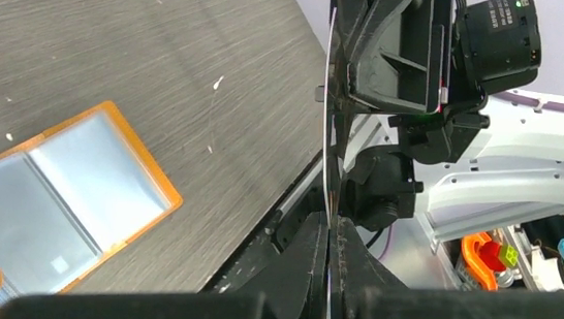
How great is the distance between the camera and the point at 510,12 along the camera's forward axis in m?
0.290

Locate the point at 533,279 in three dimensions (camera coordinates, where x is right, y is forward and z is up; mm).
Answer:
(767, 1270, -366)

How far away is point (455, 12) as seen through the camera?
0.308m

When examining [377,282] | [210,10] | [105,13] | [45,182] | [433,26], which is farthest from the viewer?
[210,10]

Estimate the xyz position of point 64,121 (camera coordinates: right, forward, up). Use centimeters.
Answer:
(-16.3, 35.9, 2.9)

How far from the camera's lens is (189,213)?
0.438 meters

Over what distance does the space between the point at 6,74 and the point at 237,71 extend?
0.260m

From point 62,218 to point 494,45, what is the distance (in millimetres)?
328

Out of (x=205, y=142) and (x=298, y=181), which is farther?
(x=298, y=181)

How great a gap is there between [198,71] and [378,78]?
0.343 metres

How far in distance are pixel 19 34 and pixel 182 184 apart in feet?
0.582

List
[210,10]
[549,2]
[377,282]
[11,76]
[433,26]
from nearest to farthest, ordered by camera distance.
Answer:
1. [377,282]
2. [433,26]
3. [11,76]
4. [210,10]
5. [549,2]

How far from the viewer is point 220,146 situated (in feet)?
1.639

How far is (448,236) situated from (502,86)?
0.594 metres

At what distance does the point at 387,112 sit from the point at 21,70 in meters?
0.291

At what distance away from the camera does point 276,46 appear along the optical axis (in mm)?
649

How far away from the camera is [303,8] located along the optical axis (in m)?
0.754

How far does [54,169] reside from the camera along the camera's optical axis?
344 millimetres

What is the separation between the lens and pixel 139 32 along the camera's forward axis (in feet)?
1.534

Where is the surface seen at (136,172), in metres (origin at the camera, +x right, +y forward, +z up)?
(-0.113, 0.367, -0.011)

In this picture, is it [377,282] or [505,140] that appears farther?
[505,140]

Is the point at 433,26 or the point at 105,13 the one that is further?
the point at 105,13

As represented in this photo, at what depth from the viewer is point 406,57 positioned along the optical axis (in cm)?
23.8
